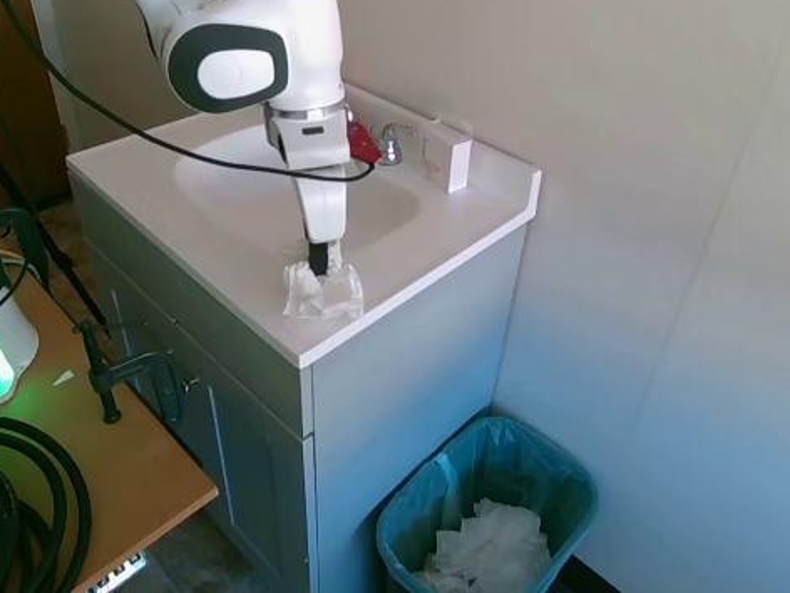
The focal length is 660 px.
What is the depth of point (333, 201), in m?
0.656
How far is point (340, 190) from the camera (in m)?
0.654
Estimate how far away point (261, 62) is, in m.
0.606
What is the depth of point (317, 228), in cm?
66.3
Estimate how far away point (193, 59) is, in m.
0.587
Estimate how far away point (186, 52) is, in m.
0.588
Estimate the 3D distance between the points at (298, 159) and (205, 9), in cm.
16.4
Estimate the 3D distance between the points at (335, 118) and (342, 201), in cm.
8.8
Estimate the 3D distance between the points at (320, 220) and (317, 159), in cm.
6.2
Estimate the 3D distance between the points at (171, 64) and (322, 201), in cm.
18.9
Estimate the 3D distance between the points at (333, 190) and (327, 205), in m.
0.017
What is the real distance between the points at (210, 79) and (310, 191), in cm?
14.1
